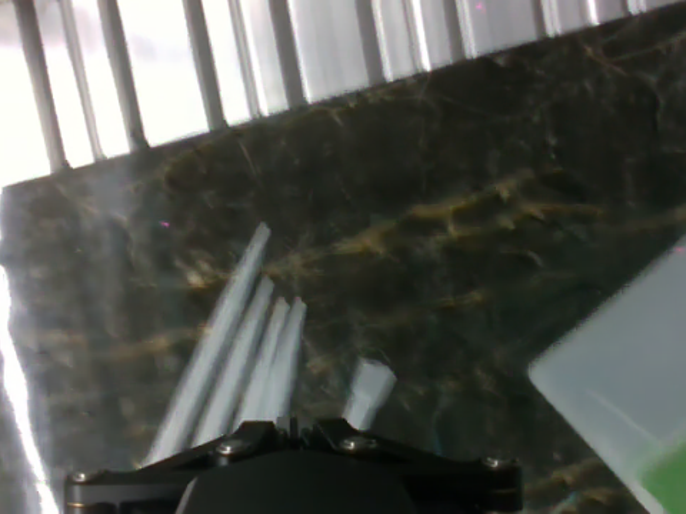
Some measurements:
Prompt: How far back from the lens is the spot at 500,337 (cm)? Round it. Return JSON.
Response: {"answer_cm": 31}

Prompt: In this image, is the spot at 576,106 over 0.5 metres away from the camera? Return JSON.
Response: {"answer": false}

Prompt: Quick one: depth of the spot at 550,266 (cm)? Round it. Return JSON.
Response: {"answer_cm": 31}

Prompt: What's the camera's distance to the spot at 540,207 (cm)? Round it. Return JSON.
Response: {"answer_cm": 31}

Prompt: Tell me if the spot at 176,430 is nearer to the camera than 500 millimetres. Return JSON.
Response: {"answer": true}

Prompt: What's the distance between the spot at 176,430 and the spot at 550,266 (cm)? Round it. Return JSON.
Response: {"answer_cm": 20}

